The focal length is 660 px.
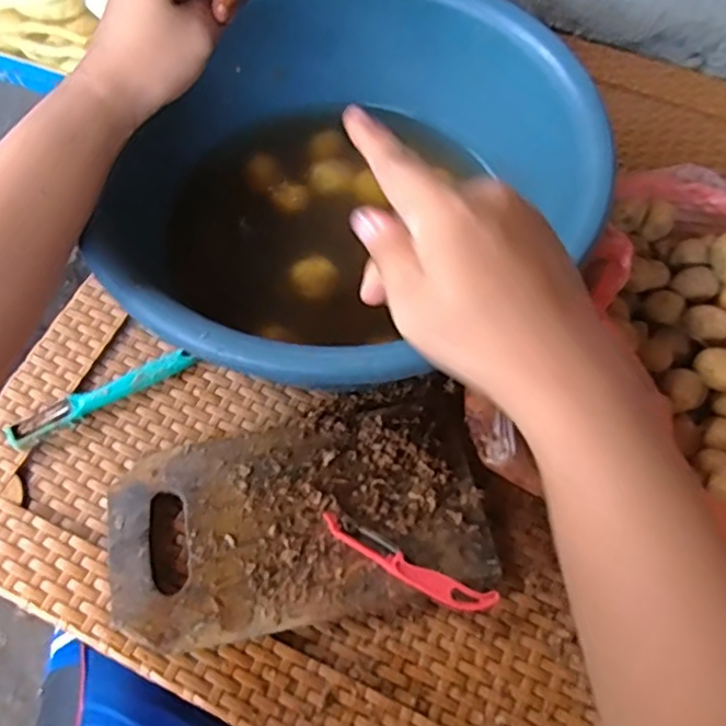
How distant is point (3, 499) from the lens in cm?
52.9

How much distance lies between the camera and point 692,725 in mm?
274

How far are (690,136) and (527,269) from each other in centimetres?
58.6

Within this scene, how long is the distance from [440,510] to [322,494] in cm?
9.2

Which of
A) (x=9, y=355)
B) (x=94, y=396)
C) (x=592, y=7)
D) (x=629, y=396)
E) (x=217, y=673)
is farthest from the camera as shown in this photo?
(x=592, y=7)

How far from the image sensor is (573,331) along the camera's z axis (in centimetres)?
28.4

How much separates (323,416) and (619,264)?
25.7 cm

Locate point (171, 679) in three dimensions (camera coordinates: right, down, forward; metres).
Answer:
(-0.136, 0.225, 0.469)

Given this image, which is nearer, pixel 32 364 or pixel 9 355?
pixel 9 355

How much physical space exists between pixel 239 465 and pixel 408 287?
281 millimetres

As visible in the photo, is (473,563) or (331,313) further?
(331,313)

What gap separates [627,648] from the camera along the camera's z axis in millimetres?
293

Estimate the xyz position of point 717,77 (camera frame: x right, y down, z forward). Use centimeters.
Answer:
(42.1, -33.9, 79.5)

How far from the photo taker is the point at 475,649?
49.0cm

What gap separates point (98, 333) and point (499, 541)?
1.292 ft

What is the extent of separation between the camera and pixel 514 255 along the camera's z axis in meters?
0.283

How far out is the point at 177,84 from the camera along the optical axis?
0.415m

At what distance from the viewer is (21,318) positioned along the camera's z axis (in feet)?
1.250

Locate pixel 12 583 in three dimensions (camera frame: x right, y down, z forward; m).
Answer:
(-0.267, 0.167, 0.497)

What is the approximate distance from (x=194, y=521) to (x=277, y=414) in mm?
116

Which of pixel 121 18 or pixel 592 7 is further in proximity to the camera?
pixel 592 7

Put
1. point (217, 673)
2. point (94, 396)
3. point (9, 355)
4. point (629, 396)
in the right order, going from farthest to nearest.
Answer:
point (94, 396)
point (217, 673)
point (9, 355)
point (629, 396)

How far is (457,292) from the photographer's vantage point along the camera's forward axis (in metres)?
0.289
